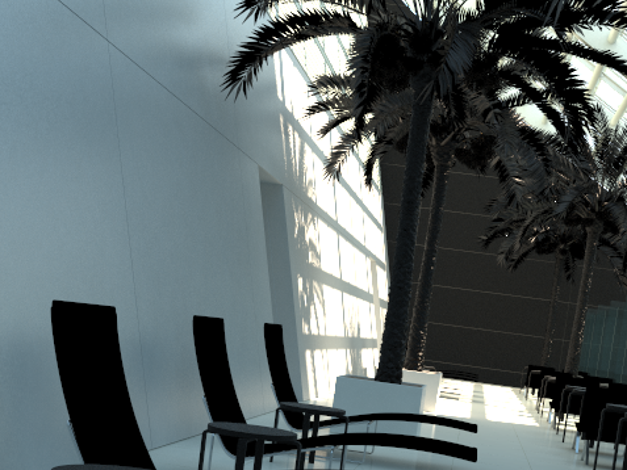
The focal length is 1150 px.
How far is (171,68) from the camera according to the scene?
38.5 feet

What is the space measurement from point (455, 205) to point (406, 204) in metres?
24.8

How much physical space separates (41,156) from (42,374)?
1.48 m

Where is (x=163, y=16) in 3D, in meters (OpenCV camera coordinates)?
(-1.41, -2.03, 11.70)

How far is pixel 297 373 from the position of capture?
57.5 ft

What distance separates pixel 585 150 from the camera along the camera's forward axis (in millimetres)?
25779

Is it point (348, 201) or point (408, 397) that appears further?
point (348, 201)

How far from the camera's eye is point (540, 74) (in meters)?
13.4

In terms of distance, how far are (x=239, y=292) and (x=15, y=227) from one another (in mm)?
6573

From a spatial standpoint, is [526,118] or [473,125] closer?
[473,125]

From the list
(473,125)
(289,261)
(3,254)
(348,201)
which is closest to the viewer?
(3,254)

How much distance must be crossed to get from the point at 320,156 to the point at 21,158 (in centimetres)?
1545

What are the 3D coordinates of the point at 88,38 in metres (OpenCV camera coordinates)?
(-1.68, -1.43, 9.25)

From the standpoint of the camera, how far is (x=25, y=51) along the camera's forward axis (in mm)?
7874

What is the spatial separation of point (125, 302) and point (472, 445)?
19.1ft

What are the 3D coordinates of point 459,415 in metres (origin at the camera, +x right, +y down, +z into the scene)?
(2.44, 3.00, 19.00)

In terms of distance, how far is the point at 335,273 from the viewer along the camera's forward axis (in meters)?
23.4

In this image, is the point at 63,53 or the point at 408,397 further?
the point at 408,397

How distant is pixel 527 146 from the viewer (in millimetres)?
18887

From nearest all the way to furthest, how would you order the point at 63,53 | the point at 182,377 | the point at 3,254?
the point at 3,254, the point at 63,53, the point at 182,377

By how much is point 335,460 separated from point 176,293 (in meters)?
2.16

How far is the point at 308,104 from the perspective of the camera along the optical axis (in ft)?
71.7

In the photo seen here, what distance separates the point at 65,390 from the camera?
5.26 metres
